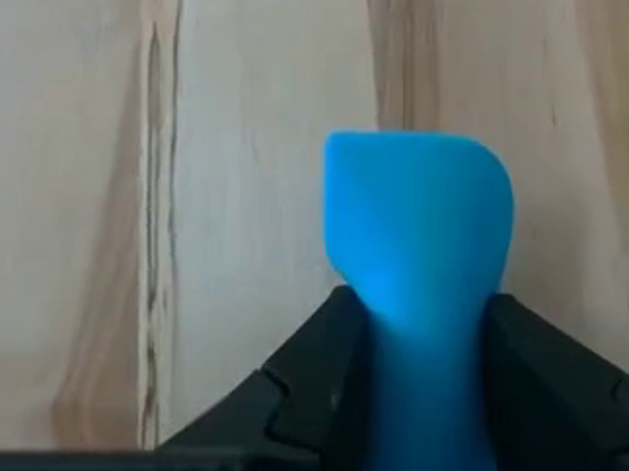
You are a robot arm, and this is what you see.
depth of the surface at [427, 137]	0.10 m
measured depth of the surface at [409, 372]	0.09 m
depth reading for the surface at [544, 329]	0.09 m
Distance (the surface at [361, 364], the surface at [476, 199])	0.03 m
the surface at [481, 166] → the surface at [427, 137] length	0.01 m
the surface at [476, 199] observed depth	0.10 m
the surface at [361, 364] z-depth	0.09 m
